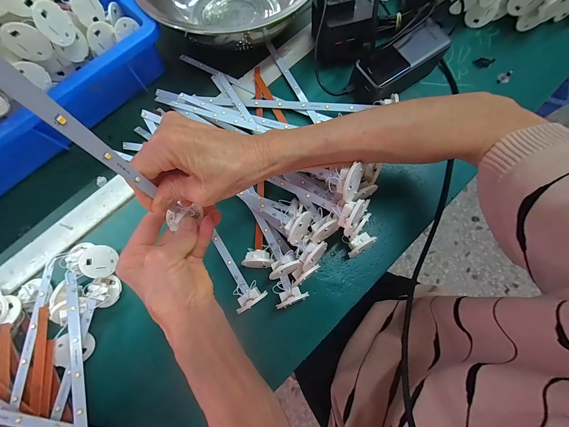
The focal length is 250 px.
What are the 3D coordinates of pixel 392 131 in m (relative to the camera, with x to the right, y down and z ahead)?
(0.092, -0.070, 0.213)

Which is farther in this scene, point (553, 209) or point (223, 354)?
point (223, 354)

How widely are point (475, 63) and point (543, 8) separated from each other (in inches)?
4.15

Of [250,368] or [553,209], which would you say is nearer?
[553,209]

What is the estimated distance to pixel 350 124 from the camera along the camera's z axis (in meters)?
0.212

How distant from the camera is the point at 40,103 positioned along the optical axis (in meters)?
0.107

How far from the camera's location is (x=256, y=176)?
20.4 centimetres

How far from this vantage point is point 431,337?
313 mm

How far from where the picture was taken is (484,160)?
210mm

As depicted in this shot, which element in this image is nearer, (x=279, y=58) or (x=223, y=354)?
(x=223, y=354)

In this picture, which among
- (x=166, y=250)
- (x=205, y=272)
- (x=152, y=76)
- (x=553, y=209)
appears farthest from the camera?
(x=152, y=76)

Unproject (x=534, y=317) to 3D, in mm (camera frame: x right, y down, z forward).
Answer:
(184, 77, 183)

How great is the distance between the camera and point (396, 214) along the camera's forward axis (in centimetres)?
34.3

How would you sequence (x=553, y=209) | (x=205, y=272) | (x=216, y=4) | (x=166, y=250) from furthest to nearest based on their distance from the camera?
1. (x=216, y=4)
2. (x=205, y=272)
3. (x=166, y=250)
4. (x=553, y=209)

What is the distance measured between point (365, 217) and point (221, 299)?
0.615 ft

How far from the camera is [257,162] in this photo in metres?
0.199

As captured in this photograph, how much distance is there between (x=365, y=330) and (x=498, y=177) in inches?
11.77

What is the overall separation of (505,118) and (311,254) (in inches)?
8.10

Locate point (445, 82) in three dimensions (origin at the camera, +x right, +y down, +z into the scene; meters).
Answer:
(0.242, -0.197, 0.375)

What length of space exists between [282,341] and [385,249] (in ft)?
0.553

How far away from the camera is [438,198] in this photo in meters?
0.330

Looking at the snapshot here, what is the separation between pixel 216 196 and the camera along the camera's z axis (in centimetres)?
19.9

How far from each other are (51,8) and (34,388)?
0.397m
